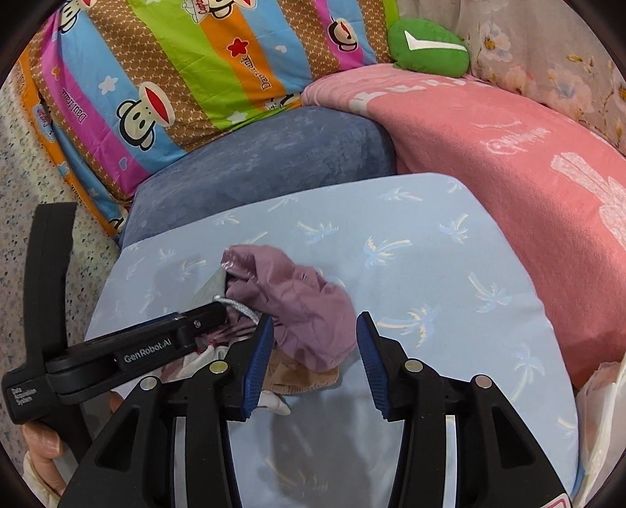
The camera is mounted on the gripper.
**Depth of point (289, 338) from the viewer? (in millimetres) Number only.**
158

**Depth of point (292, 256) from the viewer? (in millimetres) Number only.**
272

**Depth of point (457, 297) from the viewer? (in millimetres) Number only.**
196

**Depth of point (223, 229) from the viewer? (in millimetres) Number only.**
341

**Depth of point (374, 362) from the viewer? (in millimetres) Number only.**
89

**Depth of point (437, 281) from the viewer? (in millimetres) Number only.**
212

**need distance point (374, 362) to point (457, 297)
(in millimetres) Number only.**
153

